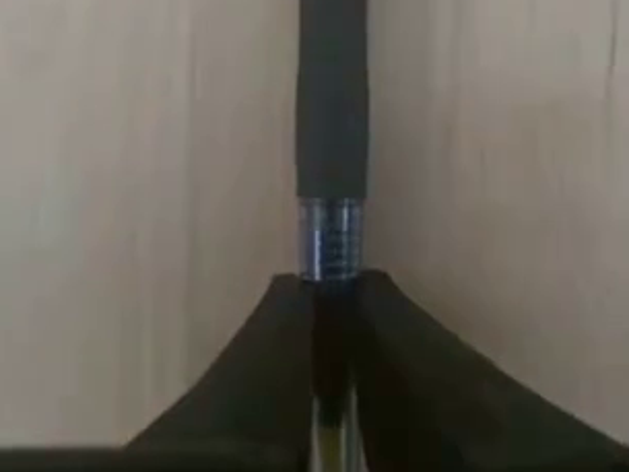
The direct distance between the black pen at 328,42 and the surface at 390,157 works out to 18 millimeters.
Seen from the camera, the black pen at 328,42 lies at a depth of 90 millimeters.
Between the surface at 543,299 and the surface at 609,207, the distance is 16 millimeters.
